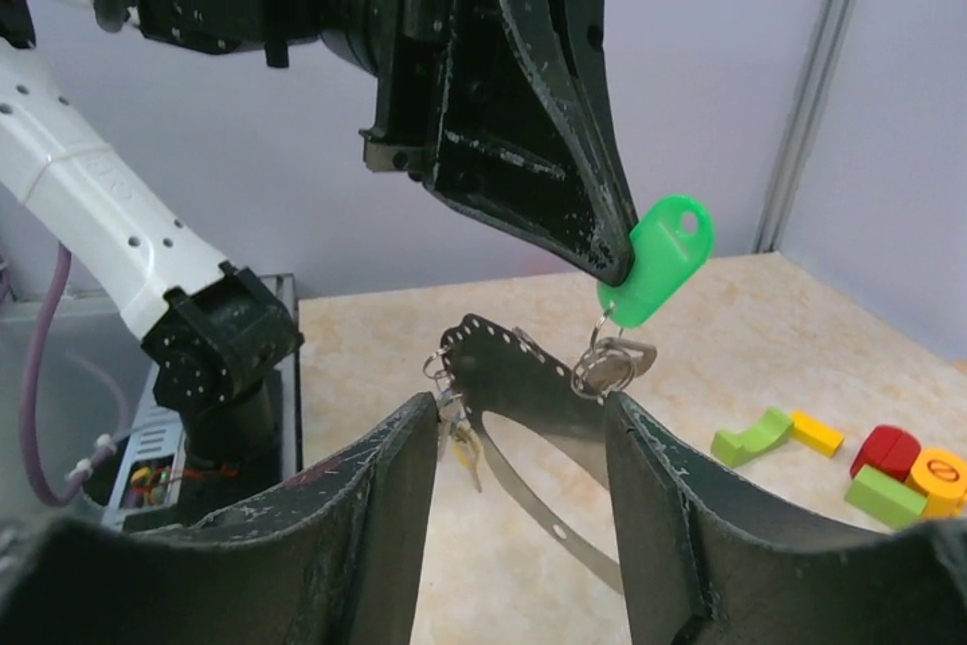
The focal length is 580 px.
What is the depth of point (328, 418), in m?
0.518
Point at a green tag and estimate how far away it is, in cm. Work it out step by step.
Position in the image: (673, 234)
Edge pixels: (630, 236), (680, 286)
Apparent span = √((680 - 630)² + (286 - 236)²) = 71 px
Physical span ≈ 2.1 cm
Depth = focal length × physical span / apparent span = 580 × 2.1 / 71 = 17.2 cm
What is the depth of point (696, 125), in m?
0.811
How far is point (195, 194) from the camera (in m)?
0.647
